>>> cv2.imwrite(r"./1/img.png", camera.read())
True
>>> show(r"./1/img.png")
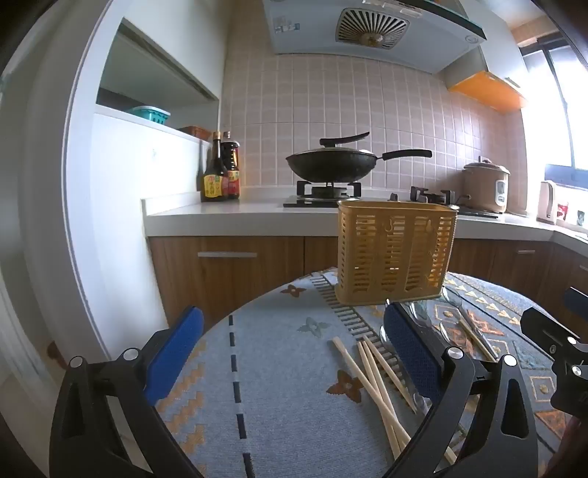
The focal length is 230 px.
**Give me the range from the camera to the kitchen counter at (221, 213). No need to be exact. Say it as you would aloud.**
four hundred sixty-nine millimetres

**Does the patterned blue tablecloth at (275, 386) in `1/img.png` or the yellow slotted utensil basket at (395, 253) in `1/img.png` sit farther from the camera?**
the yellow slotted utensil basket

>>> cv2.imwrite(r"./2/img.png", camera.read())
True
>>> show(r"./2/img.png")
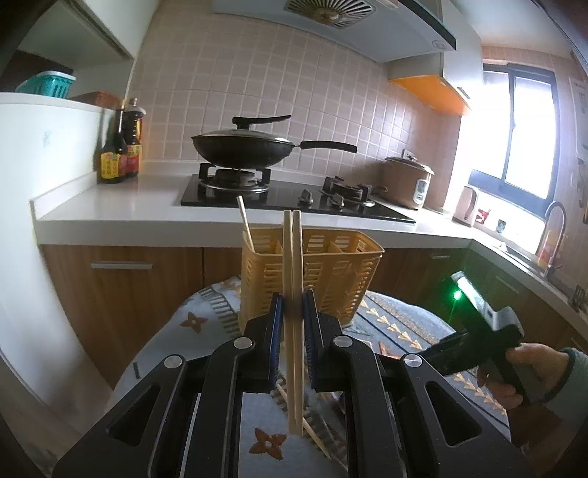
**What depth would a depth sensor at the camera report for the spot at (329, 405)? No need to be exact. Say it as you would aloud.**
two hundred nineteen millimetres

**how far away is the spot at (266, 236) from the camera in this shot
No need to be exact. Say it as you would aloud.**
two hundred ninety-seven millimetres

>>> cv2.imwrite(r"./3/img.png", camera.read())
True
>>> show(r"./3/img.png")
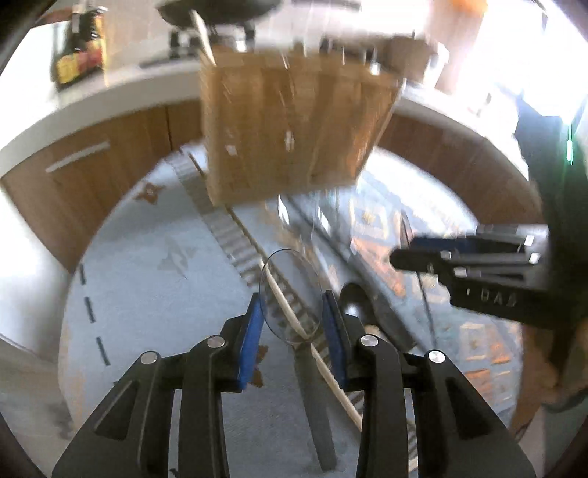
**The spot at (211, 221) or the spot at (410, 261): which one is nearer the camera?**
the spot at (410, 261)

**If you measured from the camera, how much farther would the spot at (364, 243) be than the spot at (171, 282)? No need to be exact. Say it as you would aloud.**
fifty-nine millimetres

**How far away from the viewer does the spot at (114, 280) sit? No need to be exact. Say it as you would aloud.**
one hundred fifty-nine millimetres

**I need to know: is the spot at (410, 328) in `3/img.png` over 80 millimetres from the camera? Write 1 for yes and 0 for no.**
1

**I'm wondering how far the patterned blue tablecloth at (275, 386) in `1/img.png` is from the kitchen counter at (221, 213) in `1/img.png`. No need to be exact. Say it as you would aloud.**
three hundred seventy-four millimetres

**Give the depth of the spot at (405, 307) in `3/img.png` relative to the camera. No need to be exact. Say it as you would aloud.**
one hundred ninety-eight millimetres

